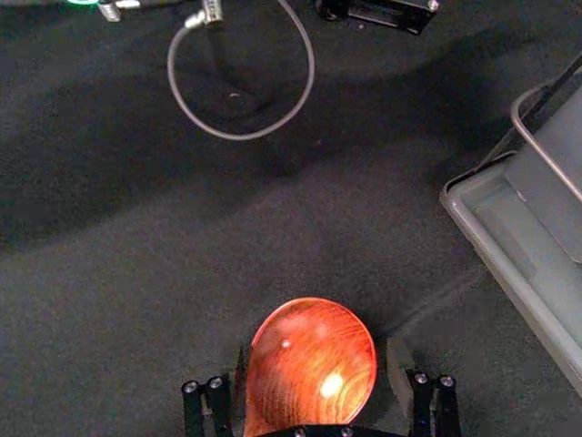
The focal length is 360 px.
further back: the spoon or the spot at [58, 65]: spot at [58, 65]
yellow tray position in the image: No yellow tray visible.
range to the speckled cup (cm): Not found.
